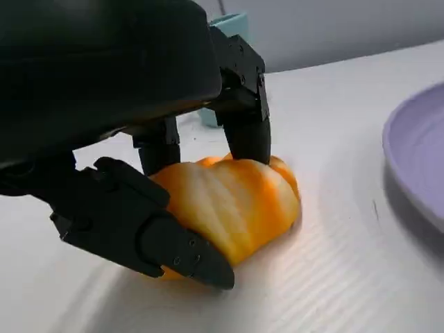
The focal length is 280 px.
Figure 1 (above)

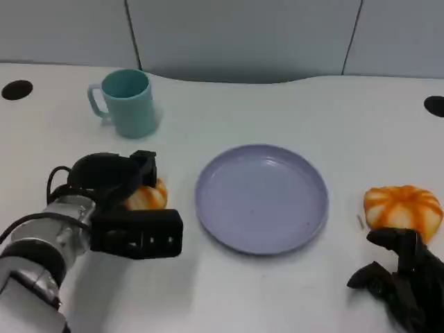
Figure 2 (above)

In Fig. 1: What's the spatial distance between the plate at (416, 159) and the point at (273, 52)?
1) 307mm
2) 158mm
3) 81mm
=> 1) 307mm
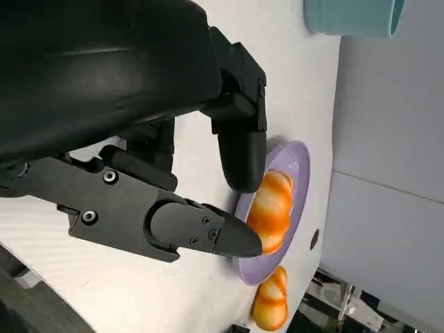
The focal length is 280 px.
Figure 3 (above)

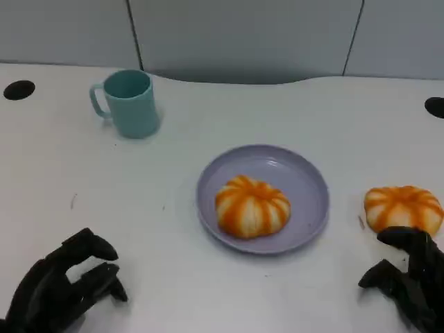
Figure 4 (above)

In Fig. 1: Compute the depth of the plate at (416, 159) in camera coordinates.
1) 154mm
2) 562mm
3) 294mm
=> 1) 154mm
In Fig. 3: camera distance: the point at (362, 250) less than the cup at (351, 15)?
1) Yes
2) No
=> 2) No
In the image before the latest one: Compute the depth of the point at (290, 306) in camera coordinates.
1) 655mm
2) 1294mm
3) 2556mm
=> 1) 655mm
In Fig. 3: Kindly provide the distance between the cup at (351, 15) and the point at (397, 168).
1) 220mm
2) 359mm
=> 2) 359mm
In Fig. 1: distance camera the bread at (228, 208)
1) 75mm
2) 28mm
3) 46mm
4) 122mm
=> 4) 122mm
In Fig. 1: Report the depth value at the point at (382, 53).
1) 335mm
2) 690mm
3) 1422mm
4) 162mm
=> 1) 335mm
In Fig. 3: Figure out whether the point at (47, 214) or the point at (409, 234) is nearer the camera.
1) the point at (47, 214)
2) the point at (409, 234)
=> 1) the point at (47, 214)
